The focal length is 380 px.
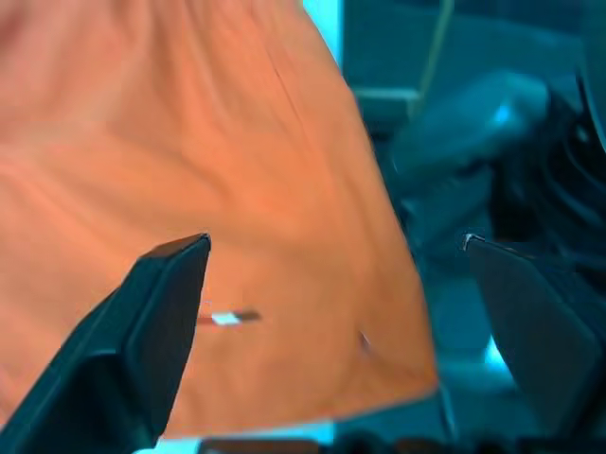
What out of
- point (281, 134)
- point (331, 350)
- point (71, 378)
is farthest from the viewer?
point (281, 134)

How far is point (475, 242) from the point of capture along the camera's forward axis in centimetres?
10.4

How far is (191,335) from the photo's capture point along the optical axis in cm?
8.9

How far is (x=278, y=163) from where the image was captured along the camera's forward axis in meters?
0.21

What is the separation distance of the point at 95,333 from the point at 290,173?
15.4 centimetres

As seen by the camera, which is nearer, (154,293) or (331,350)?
(154,293)

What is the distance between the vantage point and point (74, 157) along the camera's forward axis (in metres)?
0.21

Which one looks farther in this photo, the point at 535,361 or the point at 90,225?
the point at 90,225

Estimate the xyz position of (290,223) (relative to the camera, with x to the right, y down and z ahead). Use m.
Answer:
(-0.006, -0.003, 0.192)

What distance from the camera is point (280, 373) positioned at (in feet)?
0.53

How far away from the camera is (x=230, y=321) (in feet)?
0.57

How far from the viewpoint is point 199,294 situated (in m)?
0.10

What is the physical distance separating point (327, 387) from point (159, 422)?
101 millimetres

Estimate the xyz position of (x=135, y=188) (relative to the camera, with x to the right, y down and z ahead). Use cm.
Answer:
(-9.1, -2.3, 20.5)

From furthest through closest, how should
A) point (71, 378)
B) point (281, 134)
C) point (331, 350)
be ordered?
point (281, 134)
point (331, 350)
point (71, 378)

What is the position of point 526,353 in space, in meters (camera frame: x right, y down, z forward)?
(0.047, 0.026, 0.077)

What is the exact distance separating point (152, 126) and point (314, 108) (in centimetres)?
9.9

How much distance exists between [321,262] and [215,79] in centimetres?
14.7

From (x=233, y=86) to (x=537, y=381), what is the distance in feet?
0.74

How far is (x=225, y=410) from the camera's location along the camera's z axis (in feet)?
0.52

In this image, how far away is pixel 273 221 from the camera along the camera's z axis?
0.636 feet

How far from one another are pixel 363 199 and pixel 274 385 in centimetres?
9.5

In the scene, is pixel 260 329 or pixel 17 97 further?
pixel 17 97
